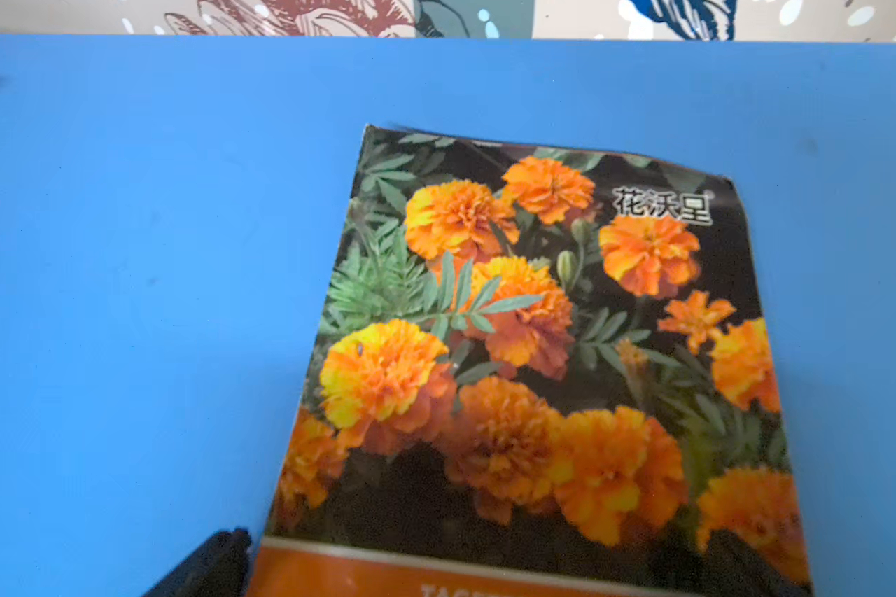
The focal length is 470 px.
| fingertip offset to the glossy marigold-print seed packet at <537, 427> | Right 0.015m, up 0.015m and forward 0.017m. |
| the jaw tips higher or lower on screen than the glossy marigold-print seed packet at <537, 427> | Lower. |
